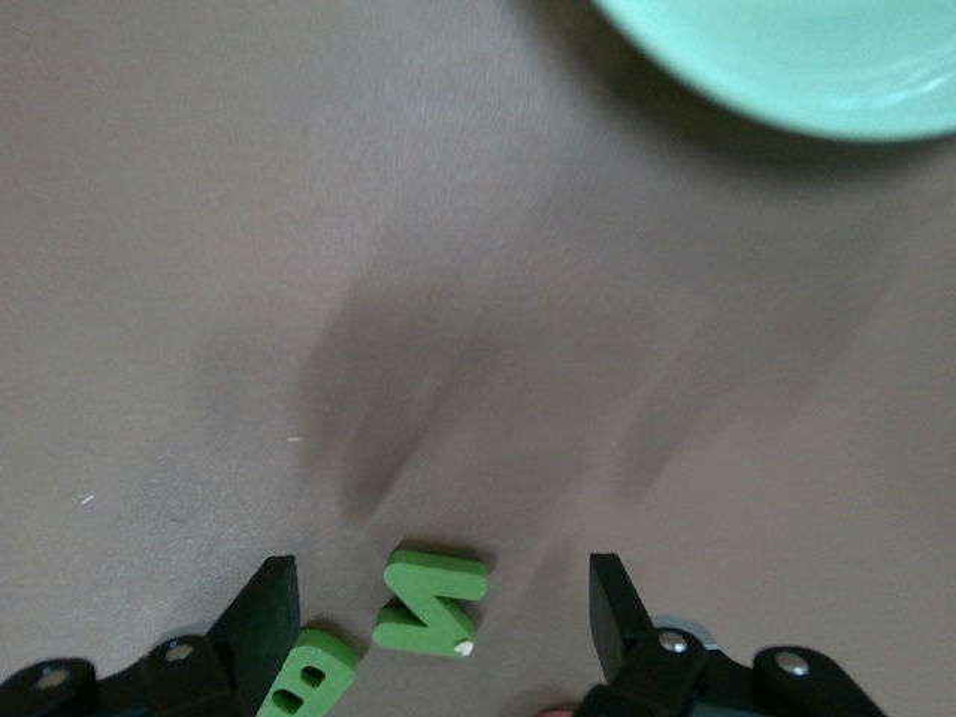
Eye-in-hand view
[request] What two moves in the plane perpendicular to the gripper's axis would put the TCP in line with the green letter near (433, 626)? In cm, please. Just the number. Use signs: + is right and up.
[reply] (-0.4, -2.6)
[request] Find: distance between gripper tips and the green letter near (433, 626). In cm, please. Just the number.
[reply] 3.0
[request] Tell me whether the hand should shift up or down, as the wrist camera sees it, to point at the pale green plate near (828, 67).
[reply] up
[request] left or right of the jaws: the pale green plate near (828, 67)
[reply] right
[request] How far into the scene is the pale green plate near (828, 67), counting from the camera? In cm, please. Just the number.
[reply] 15.5
